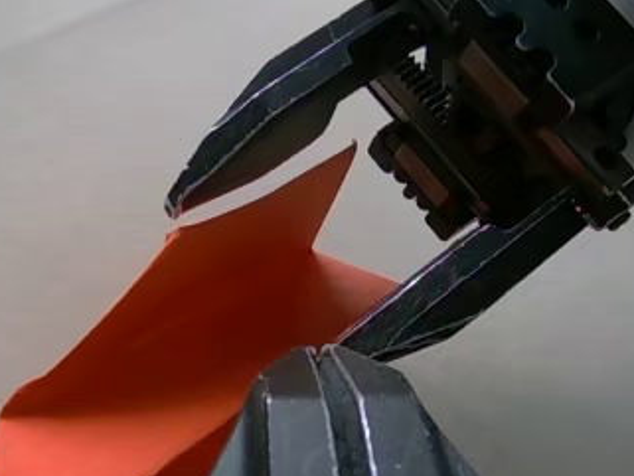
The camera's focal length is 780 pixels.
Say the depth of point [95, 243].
23.0 cm
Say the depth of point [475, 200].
19.1 cm
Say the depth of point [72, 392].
17.0 cm
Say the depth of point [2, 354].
18.9 cm
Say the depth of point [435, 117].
19.3 cm
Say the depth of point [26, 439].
16.0 cm
